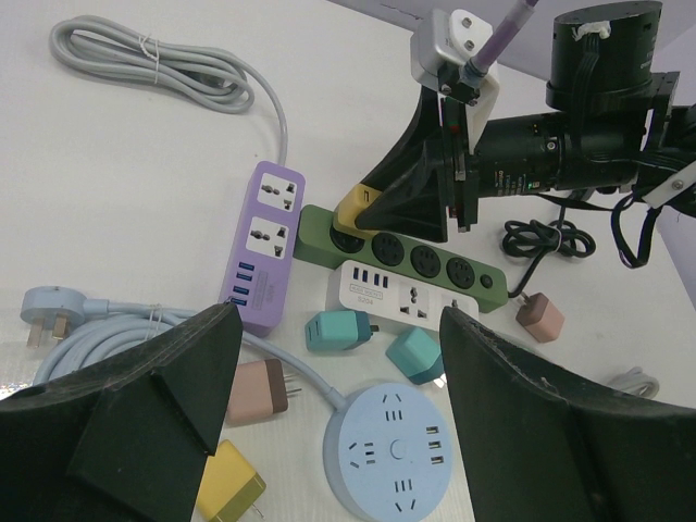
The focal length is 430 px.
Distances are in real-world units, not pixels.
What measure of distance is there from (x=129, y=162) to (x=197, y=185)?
5.9cm

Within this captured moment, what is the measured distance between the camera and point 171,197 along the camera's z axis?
374mm

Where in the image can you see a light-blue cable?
(98, 326)

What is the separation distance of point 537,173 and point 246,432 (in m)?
0.286

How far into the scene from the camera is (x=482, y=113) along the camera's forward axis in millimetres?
257

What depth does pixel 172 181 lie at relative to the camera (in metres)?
0.381

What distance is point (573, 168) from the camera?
0.288m

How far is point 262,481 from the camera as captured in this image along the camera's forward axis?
29.5cm

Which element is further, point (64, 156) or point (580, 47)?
point (64, 156)

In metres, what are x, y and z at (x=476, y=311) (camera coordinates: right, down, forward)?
(0.128, 0.048, 0.440)

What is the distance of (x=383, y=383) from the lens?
1.292 feet

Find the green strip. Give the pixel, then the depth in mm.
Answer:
(479, 274), 466 mm

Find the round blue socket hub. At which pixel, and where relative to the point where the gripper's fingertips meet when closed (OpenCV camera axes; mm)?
[394,449], offset (38, 132, 191)

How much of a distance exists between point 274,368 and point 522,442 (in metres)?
0.274

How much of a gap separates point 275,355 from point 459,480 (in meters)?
0.209

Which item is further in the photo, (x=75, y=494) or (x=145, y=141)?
(x=145, y=141)

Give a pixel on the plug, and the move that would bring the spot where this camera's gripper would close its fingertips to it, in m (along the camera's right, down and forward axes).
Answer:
(357, 207), offset (0.008, -0.065, 0.214)

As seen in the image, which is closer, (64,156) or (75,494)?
(75,494)

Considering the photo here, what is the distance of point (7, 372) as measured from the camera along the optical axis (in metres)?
0.275

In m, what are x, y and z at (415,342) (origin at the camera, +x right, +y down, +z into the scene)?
(0.057, 0.069, 0.382)

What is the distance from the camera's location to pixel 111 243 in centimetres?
33.7
